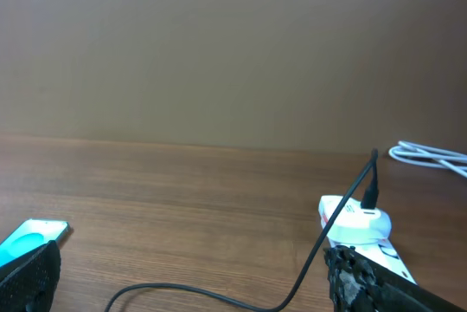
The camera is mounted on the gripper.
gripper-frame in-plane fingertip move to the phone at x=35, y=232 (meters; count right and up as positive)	(-0.21, -0.18)
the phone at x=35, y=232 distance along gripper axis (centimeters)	22
